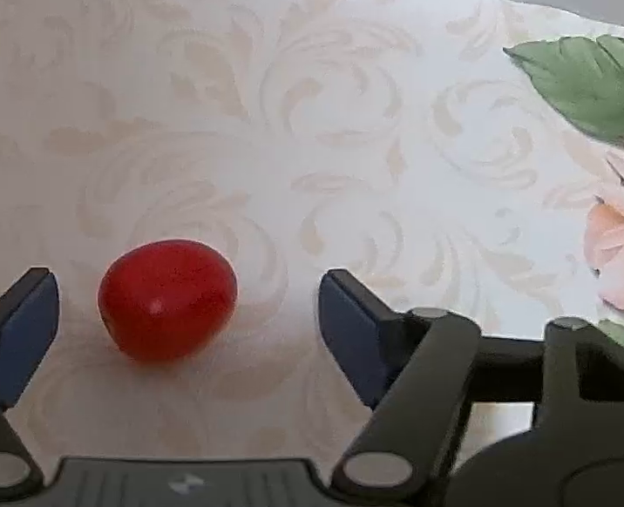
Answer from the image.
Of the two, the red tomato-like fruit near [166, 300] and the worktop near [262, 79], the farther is the worktop.
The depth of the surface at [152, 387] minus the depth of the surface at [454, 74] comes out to -67 mm.
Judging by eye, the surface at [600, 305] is 187 mm from the camera.
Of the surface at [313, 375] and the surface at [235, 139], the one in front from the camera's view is the surface at [313, 375].
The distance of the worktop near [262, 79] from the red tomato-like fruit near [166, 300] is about 103 mm.
